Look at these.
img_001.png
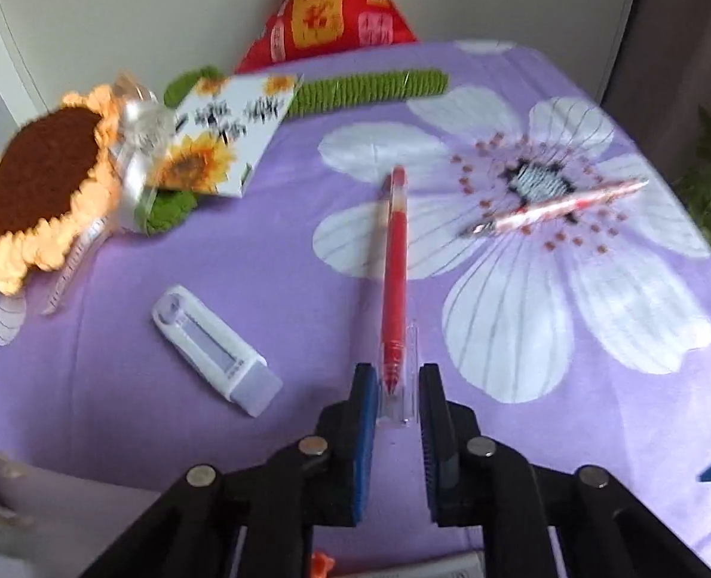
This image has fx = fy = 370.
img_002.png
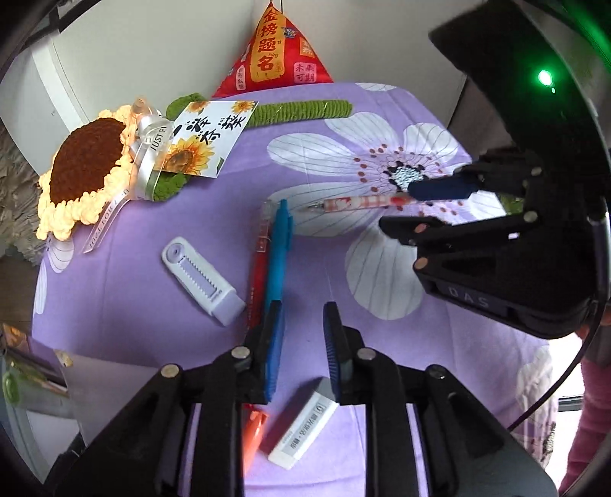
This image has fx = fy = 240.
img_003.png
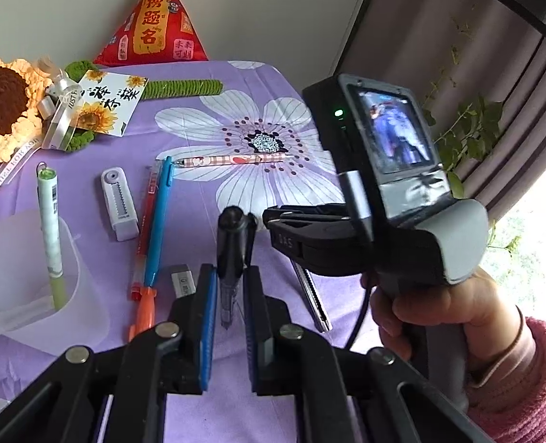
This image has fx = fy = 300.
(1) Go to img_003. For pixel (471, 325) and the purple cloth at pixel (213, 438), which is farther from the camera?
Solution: the purple cloth at pixel (213, 438)
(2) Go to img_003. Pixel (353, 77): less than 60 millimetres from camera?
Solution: no
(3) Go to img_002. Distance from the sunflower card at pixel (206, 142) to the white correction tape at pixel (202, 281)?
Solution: 132 millimetres
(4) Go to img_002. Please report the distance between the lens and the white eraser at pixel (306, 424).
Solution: 106 millimetres
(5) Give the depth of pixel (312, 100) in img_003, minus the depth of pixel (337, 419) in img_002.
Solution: 32 millimetres
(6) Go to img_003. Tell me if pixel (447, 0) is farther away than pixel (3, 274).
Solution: yes
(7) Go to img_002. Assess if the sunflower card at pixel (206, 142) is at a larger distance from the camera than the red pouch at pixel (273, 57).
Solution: no
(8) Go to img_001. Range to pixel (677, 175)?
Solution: 481 millimetres
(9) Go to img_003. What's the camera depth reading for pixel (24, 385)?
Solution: 135 millimetres
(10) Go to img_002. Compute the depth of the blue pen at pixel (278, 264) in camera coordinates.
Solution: 153 millimetres
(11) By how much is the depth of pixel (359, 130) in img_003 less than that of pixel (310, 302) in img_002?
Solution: 22 millimetres
